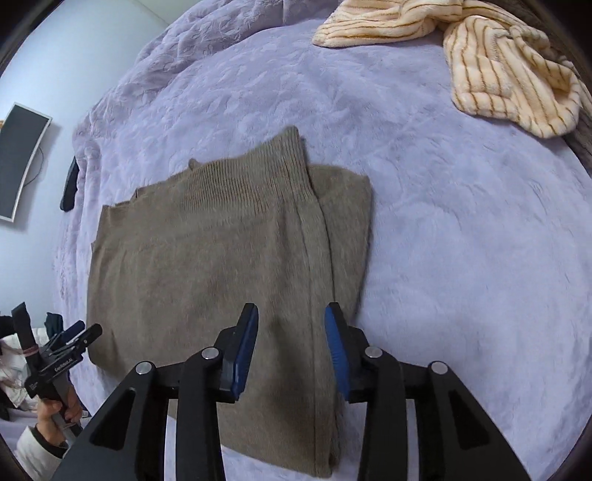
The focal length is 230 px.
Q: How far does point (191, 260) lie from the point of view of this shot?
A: 19.3 centimeters.
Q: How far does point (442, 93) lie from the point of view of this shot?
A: 14.2 centimeters.
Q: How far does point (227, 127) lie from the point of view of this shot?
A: 22.6 centimeters.
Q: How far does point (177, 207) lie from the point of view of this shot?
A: 22.1 centimeters.
